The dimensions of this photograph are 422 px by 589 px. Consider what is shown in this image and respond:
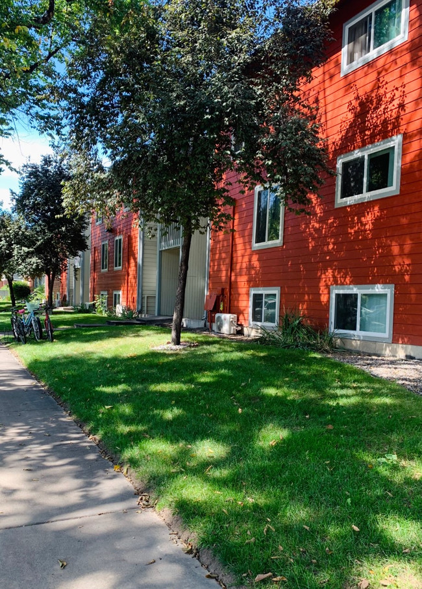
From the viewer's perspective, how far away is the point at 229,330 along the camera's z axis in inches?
516

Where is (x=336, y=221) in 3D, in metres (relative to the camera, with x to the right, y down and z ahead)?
(2.79, -1.62, 9.86)

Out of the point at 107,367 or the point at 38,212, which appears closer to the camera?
the point at 107,367

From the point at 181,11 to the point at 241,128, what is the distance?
9.12ft

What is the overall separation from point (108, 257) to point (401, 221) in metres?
19.3

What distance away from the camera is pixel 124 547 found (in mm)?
2746

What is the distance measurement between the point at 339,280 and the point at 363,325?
114 cm

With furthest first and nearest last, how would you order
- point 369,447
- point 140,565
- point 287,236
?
point 287,236 > point 369,447 > point 140,565

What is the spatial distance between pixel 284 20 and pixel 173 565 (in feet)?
30.6

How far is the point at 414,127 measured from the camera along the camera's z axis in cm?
816

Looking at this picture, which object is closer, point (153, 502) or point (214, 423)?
point (153, 502)

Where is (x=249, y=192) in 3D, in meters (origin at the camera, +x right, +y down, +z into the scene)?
(1.13, -2.98, 12.94)

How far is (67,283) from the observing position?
3466 cm

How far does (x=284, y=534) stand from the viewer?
2.70 metres

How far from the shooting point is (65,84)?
29.3ft

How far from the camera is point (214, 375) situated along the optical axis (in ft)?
22.1

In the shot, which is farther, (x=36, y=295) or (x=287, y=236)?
(x=36, y=295)

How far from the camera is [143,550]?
2.71 metres

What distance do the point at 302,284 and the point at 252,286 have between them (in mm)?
2115

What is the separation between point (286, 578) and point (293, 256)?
937cm

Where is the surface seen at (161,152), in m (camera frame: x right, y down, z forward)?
(-0.90, -2.59, 8.06)

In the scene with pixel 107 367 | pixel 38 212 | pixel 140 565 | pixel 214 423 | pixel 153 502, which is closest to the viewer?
pixel 140 565

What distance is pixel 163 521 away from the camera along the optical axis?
121 inches
